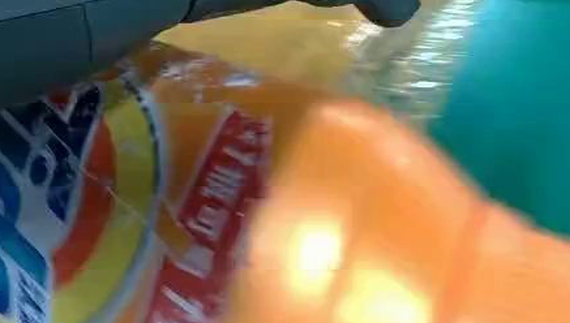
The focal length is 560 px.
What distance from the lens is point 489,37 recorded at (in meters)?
0.232

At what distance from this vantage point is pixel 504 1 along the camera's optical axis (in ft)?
0.819

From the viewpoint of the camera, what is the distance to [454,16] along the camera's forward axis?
0.799 ft

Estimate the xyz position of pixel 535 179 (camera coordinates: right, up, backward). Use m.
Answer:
(0.078, -0.005, -0.177)

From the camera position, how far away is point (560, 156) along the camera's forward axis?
0.602ft

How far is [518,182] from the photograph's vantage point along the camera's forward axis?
177mm

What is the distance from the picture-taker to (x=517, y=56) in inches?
8.70

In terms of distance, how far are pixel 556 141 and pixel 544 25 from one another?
0.070 metres

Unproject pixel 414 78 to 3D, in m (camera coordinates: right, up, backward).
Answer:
(0.049, 0.032, -0.216)

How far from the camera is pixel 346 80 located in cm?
21.8

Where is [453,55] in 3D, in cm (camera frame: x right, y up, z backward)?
(6.7, 4.3, -22.5)

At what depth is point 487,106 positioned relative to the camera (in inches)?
7.98

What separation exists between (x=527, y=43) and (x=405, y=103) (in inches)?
2.48

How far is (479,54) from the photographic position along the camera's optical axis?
0.738ft
